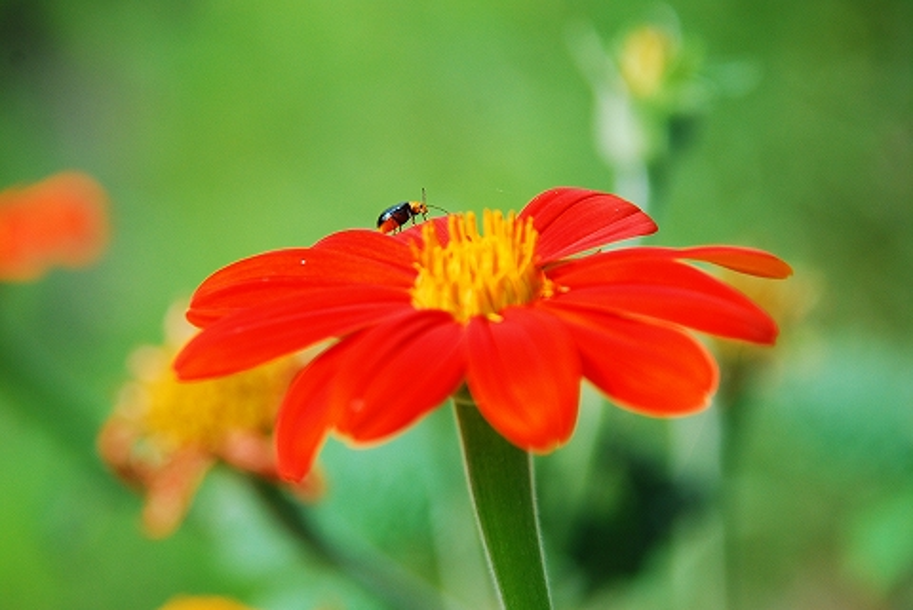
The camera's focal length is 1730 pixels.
1. How long does the red flower at x=478, y=320 measure from end to end?
6.4 cm
2. how wide the green stem at x=505, y=510 is?
0.7 cm
3. Would you mind estimating how wide the yellow disc floret at x=478, y=266 is?
1.4 cm
4. How far do you reckon the orange-red petal at x=286, y=327 is from the yellow disc floret at x=478, y=266?
3.0 cm
5. how long is the orange-red petal at x=286, y=327
2.5 cm
